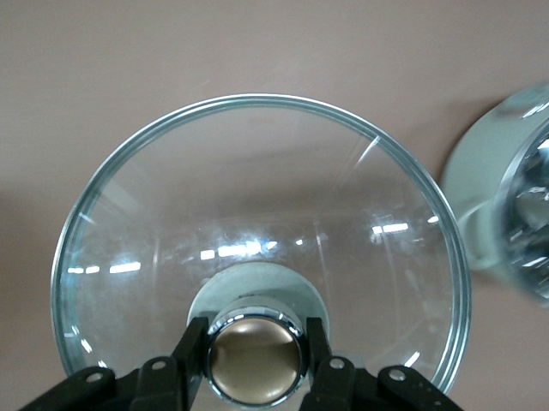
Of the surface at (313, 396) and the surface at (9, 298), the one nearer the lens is the surface at (313, 396).
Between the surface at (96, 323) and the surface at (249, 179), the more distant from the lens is the surface at (249, 179).
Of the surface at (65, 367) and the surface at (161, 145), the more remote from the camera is the surface at (161, 145).
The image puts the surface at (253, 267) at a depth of 18 cm.
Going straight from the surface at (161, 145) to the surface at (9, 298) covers 37 cm.
